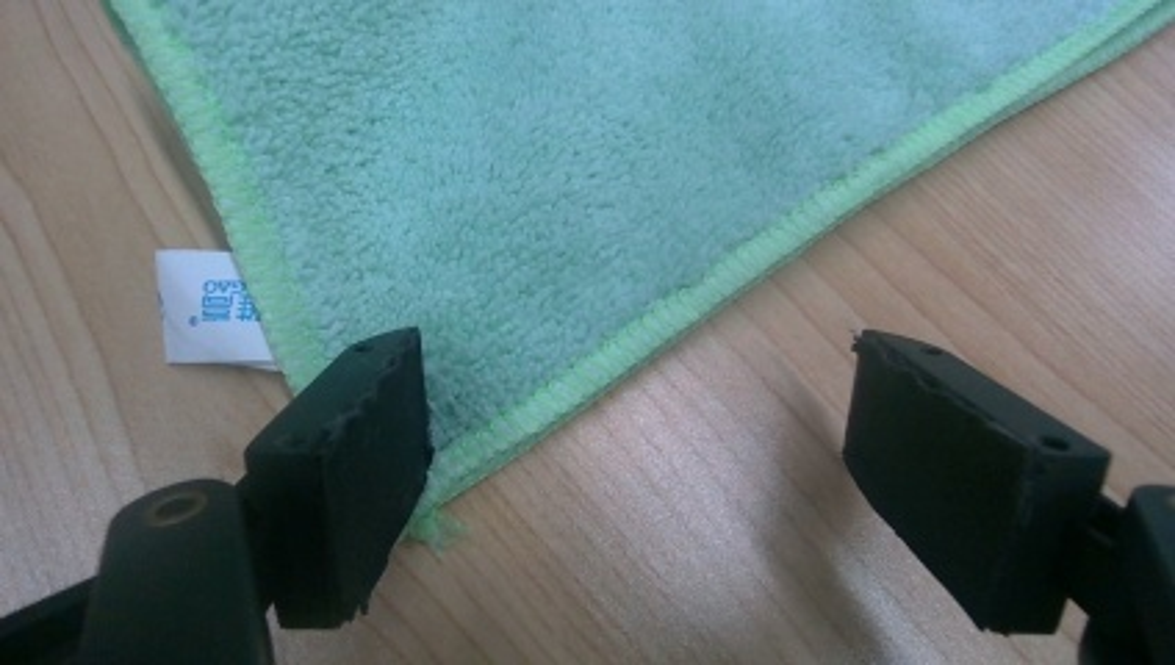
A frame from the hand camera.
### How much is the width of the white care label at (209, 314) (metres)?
0.018 metres

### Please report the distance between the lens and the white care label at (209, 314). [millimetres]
110 millimetres

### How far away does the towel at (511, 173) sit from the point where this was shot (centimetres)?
12.0 centimetres

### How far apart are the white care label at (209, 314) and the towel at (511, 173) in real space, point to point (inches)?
2.4 inches

